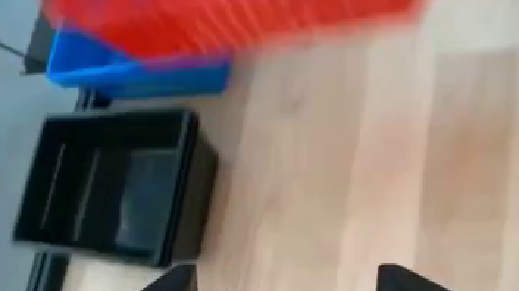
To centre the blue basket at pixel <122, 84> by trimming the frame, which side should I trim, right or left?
Right
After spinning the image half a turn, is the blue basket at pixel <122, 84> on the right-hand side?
Yes
